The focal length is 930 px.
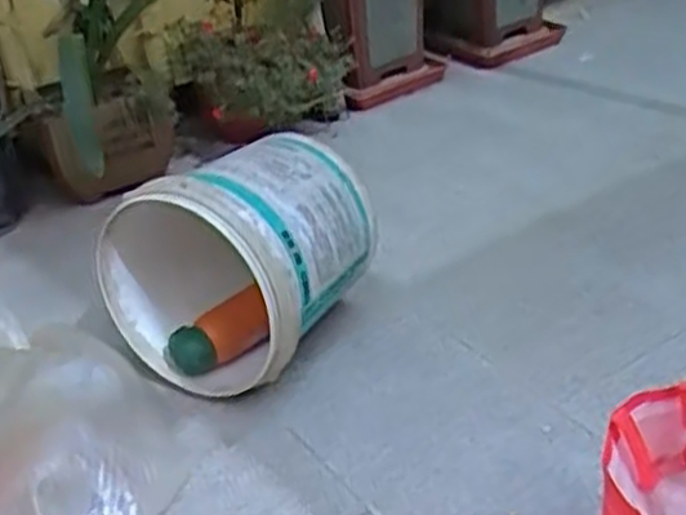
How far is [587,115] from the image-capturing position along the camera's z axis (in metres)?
1.99

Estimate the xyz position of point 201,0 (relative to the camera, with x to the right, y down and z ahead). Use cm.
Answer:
(-32.1, -58.4, 211.6)

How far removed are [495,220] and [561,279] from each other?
0.20 meters

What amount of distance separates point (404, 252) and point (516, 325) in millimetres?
266

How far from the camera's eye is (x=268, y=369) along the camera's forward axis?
1.30 m

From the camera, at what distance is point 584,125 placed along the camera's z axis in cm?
191.4

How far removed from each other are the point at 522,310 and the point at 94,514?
71.0cm

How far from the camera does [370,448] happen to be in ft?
4.03

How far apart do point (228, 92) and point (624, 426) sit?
1254 mm

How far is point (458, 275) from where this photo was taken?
5.077ft

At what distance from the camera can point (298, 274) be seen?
126.4cm

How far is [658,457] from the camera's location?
0.97 meters

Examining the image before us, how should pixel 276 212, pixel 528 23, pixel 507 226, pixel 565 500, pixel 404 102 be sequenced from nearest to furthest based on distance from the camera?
1. pixel 565 500
2. pixel 276 212
3. pixel 507 226
4. pixel 404 102
5. pixel 528 23

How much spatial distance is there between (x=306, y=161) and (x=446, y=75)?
114.2cm

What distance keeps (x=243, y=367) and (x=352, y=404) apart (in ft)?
0.61

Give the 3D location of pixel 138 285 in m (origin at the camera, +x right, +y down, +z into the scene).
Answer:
(-0.308, 0.043, 1.410)

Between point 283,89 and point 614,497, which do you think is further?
point 283,89

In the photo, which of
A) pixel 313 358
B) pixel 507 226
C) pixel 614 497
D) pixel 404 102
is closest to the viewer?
pixel 614 497

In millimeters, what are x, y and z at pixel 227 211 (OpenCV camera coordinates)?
(-152, -61, 1233)

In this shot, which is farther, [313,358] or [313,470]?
[313,358]

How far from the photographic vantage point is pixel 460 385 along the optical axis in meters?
1.33

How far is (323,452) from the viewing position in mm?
1224

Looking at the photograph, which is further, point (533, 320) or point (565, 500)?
point (533, 320)
